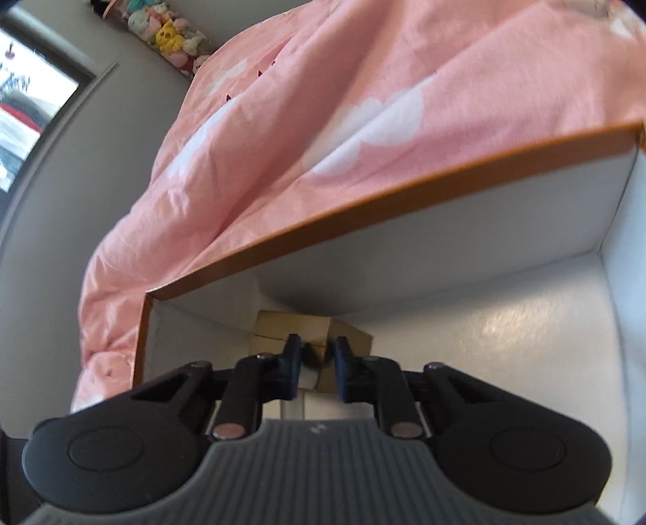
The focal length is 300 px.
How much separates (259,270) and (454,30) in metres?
0.25

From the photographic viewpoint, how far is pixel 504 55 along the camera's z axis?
14.1cm

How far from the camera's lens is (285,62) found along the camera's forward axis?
0.770 feet

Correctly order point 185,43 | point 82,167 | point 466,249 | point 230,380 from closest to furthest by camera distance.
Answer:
point 230,380
point 466,249
point 82,167
point 185,43

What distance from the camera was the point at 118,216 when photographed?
1173 millimetres

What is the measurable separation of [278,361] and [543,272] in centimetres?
16.7

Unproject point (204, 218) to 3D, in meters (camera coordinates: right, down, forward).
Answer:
(-0.125, -0.059, 0.314)

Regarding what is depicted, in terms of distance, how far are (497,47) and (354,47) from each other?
0.424 feet

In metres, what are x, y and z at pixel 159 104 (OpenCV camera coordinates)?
(-0.903, -0.949, 1.353)

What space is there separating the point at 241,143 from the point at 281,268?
0.582ft

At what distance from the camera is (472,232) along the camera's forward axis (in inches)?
4.84

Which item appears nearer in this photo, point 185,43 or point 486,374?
point 486,374

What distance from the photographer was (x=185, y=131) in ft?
1.75

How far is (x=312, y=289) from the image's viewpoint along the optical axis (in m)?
0.18

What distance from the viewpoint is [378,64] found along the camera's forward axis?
220mm

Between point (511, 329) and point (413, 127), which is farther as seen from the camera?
point (413, 127)

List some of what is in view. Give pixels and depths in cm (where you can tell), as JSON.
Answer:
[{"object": "window", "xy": [24, 101]}, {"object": "gold box", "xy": [307, 329], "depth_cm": 14.8}]

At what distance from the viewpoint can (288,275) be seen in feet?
0.53
